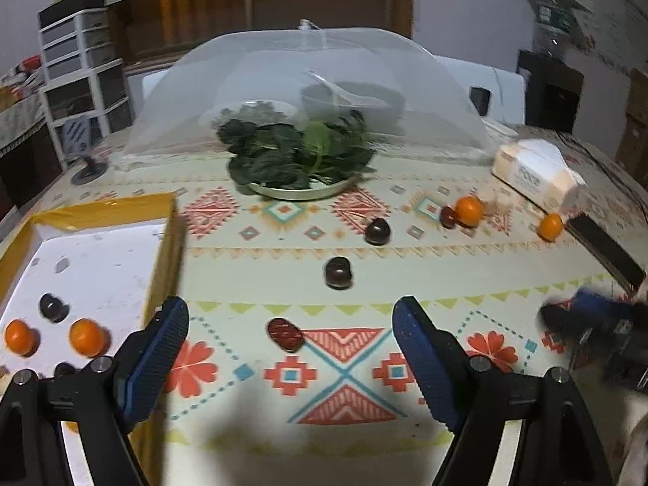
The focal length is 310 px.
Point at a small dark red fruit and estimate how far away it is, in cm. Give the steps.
Pixel: (285, 334)
Opposite edges: (270, 320), (301, 348)
Size in pixels = √((301 - 270)² + (348 - 320)²) = 42 px
Real size ≈ 3.2 cm
Depth = focal length · real size / size in pixels = 310 · 3.2 / 42 = 23.6 cm
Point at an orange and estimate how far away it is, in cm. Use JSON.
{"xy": [469, 210], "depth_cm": 31.2}
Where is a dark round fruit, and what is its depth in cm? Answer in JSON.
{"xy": [53, 307], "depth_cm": 22.2}
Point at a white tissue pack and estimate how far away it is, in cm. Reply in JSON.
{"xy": [534, 173], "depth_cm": 34.2}
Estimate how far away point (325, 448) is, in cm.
15.6
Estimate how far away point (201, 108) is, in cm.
51.7
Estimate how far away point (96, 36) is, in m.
1.071
